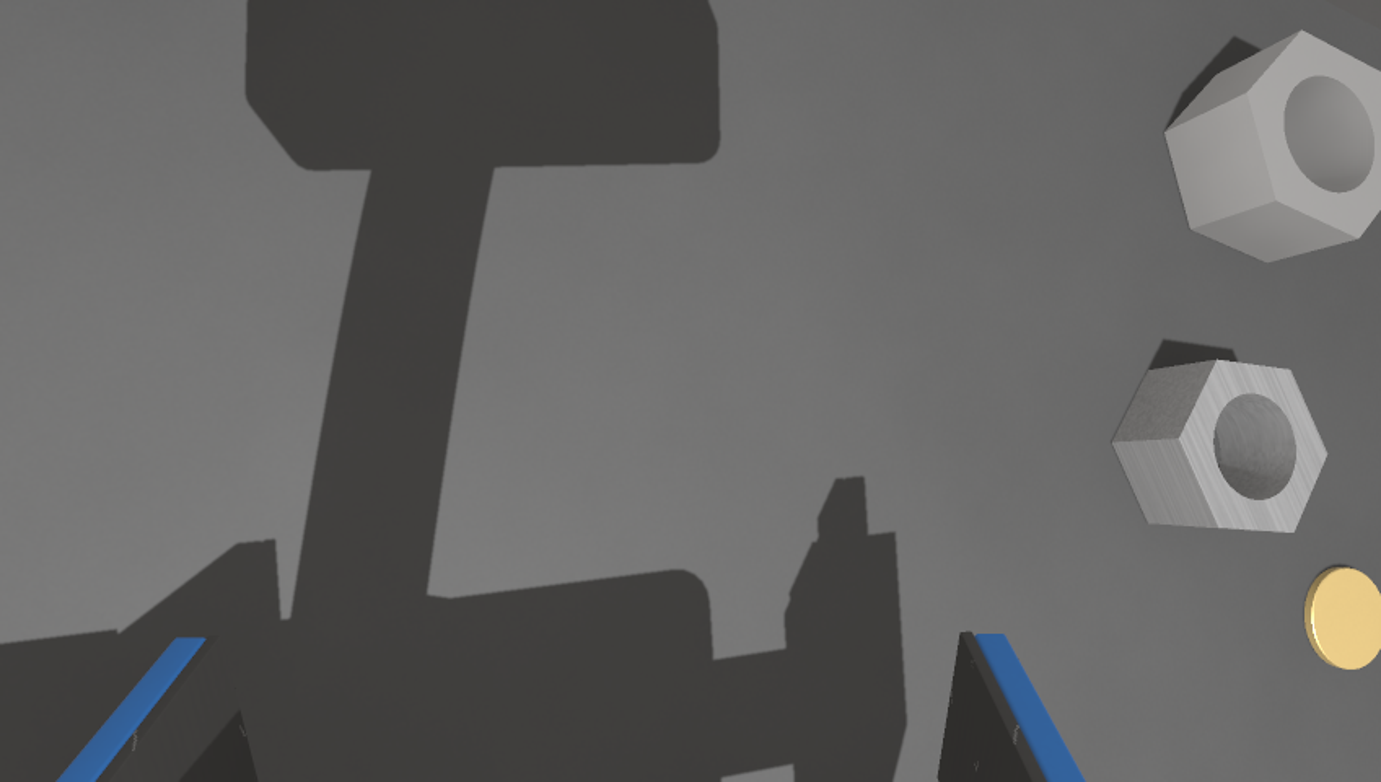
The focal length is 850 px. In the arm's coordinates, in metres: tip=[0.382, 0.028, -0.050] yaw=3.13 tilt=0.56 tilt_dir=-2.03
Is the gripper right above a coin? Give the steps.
Coin: at (1344, 618)
Spot straight below the gripper: (561, 656)
Offset right in the image ≈ 0.170 m
Offset up in the image ≈ -0.002 m
Image right, in the arm's axes = (cos(yaw), sin(yaw)) = (cos(3.13), sin(3.13)) = (-1.000, 0.012)
Image up, in the arm's axes = (-sin(yaw), cos(yaw)) = (-0.012, -1.000)
Move = offset right * image right + offset up * image up = 0.170 * (-1.000, 0.012) + (-0.002) * (-0.012, -1.000) = (-0.170, 0.004) m
New position = tip + move = (0.382, 0.028) + (-0.170, 0.004) = (0.212, 0.032) m
Distance to move = sqrt((-0.170)^2 + 0.004^2) = 0.170 m
Lined up (within 0.02 m)? 0.170 >= 0.02, so no
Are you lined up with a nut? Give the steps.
Nut: at (1249, 439)
Spot straight below the gripper: (561, 656)
Offset right in the image ≈ 0.142 m
Offset up in the image ≈ 0.037 m
Image right, in the arm's axes = (cos(yaw), sin(yaw)) = (cos(3.13), sin(3.13)) = (-1.000, 0.012)
Image up, in the arm's axes = (-sin(yaw), cos(yaw)) = (-0.012, -1.000)
Move = offset right * image right + offset up * image up = 0.142 * (-1.000, 0.012) + 0.037 * (-0.012, -1.000) = (-0.142, -0.035) m
New position = tip + move = (0.382, 0.028) + (-0.142, -0.035) = (0.240, -0.007) m
Distance to move = sqrt((-0.142)^2 + (-0.035)^2) = 0.146 m
Lined up (within 0.02 m)? 0.146 >= 0.02, so no
